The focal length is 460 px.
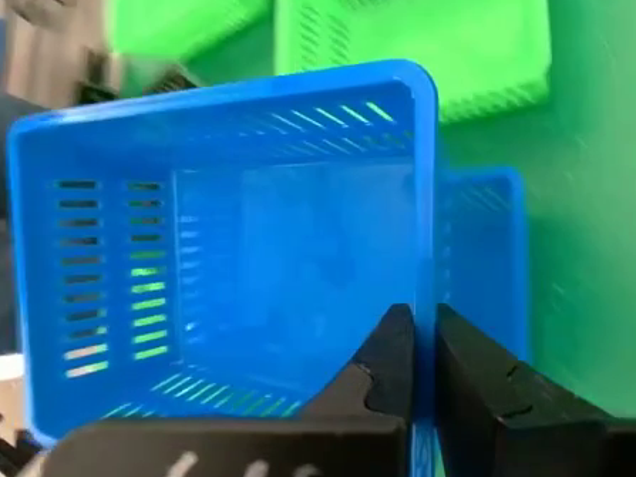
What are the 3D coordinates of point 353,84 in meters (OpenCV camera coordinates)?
(0.008, -0.034, 0.104)

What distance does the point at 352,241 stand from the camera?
167 millimetres

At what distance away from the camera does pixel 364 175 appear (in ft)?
0.53

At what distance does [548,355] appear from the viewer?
21.3cm

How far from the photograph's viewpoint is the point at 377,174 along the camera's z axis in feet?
0.52

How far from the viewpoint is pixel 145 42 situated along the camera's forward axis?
0.41 m

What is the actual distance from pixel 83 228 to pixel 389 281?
117 mm

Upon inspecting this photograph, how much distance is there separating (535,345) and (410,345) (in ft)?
0.55

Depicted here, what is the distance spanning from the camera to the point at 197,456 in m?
0.04

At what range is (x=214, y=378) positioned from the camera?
201 millimetres

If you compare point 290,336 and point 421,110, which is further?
point 290,336

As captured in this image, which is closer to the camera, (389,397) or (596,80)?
(389,397)

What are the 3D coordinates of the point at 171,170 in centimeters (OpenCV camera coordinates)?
(-6.0, -2.9, 20.2)

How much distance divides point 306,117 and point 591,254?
0.519 ft

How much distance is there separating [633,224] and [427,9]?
0.540 feet

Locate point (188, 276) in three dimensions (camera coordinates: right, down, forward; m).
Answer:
(-0.055, 0.017, 0.207)

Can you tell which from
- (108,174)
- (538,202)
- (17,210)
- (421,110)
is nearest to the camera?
(421,110)

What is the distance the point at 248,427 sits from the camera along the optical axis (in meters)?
0.04

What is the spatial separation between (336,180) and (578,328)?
138 millimetres

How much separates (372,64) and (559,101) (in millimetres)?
163

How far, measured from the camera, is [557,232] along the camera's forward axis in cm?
21.5

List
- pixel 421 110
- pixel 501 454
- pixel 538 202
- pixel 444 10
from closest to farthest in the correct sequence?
pixel 501 454 < pixel 421 110 < pixel 538 202 < pixel 444 10

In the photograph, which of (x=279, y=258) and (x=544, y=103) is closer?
(x=279, y=258)
